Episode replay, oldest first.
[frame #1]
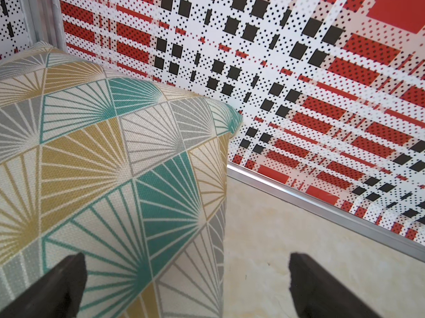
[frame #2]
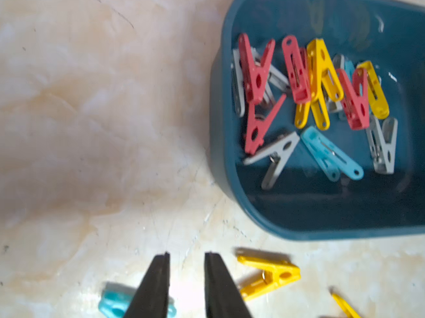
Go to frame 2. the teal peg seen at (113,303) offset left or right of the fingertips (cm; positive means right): -5.1
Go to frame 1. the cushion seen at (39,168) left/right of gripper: left
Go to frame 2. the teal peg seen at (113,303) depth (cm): 15.6
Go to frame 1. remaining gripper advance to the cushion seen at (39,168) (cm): 8.4
